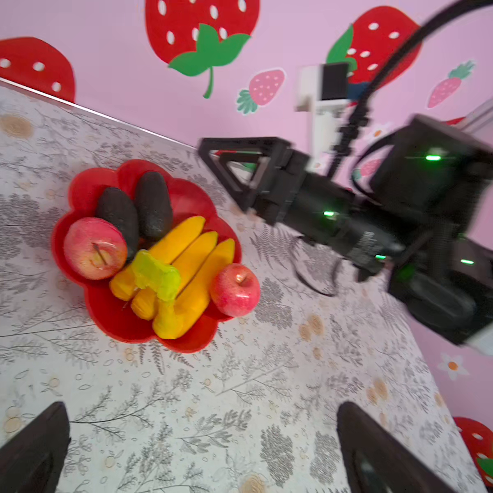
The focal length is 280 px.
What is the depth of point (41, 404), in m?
0.26
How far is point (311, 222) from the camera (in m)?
0.26
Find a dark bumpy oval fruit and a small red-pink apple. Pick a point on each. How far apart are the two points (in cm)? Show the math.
Dark bumpy oval fruit: pixel (152, 199), depth ≈ 37.2 cm
Small red-pink apple: pixel (234, 291), depth ≈ 33.2 cm
Difference in the image plane ≈ 15.5 cm
Depth difference = 37.2 − 33.2 = 4.0 cm
Total distance = √(difference in the image plane² + depth difference²) = √(15.5² + 4.0²) = 16.0 cm
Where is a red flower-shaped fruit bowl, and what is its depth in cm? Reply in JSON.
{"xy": [114, 317], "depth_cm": 28.7}
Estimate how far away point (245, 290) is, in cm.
33.6
